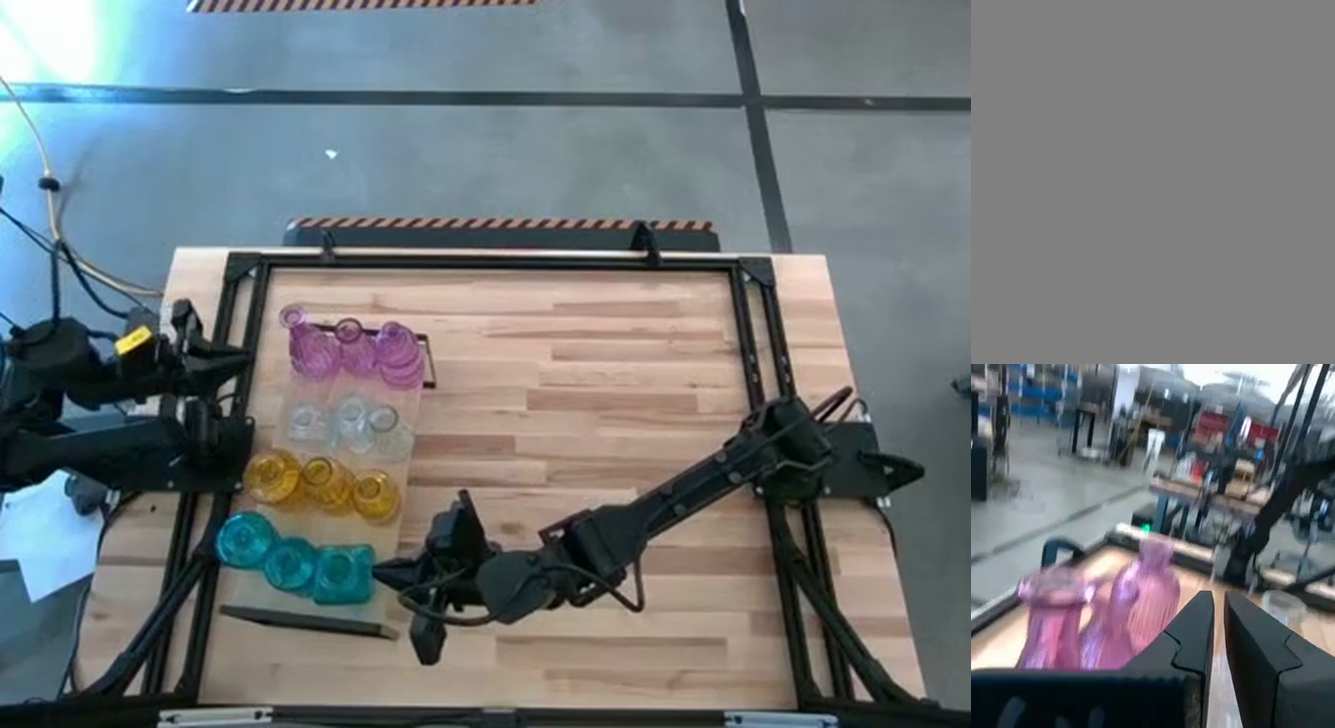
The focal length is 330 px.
How far off is the pink vases at (1111,612) from the hand's fingertips?
[A] 8.7cm [B] 13.9cm [C] 34.9cm [D] 22.0cm
B
